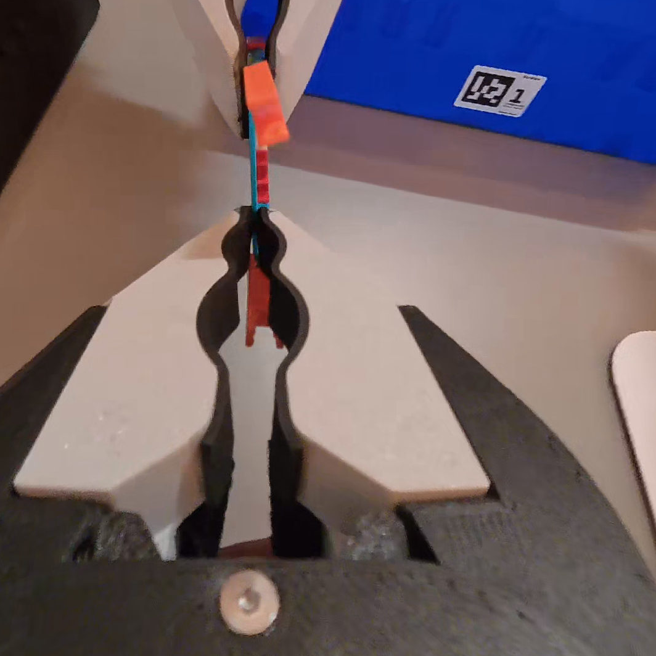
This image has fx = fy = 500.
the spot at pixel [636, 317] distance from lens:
28 cm
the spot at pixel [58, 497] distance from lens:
6 cm
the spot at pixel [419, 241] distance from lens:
27 cm
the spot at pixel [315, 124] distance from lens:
29 cm
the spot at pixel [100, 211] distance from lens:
23 cm
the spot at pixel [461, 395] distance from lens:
8 cm
